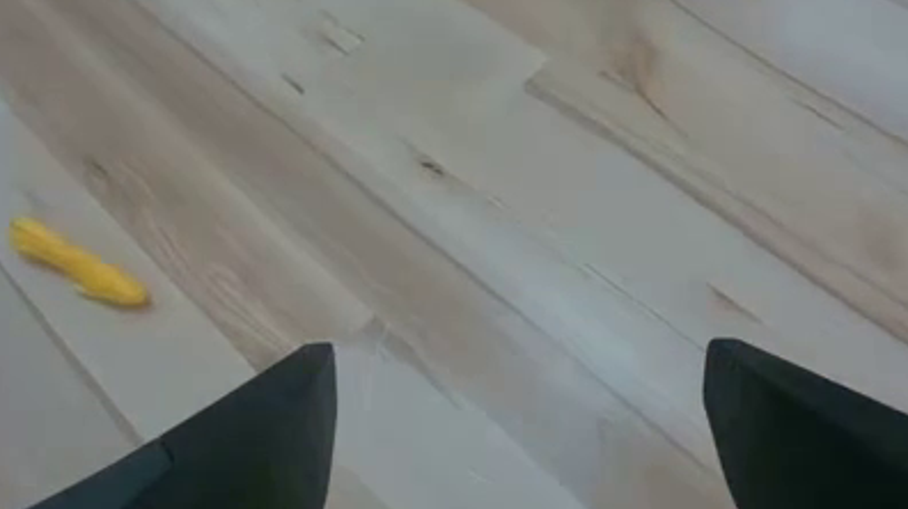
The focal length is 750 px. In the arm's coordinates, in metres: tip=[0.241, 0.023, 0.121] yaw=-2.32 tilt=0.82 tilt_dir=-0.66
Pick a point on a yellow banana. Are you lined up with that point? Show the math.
Yellow banana: at (40, 244)
Where the gripper would land, going straight down: (527, 497)
Offset right in the picture ≈ -0.188 m
Offset up in the picture ≈ 0.097 m
Picture right, in the arm's axes = (cos(yaw), sin(yaw)) = (cos(-2.32), sin(-2.32)) = (-0.681, -0.732)
Picture up, in the arm's axes = (-sin(yaw), cos(yaw)) = (0.732, -0.681)
Move = offset right × picture right + offset up × picture up = -0.188 × (-0.681, -0.732) + 0.097 × (0.732, -0.681) = (0.199, 0.072) m
Goal = tip + move = (0.241, 0.023) + (0.199, 0.072) = (0.440, 0.095) m
Distance to move = √(0.199² + 0.072²) = 0.212 m
Lined up (within 0.02 m)? 0.212 ≥ 0.02, so no
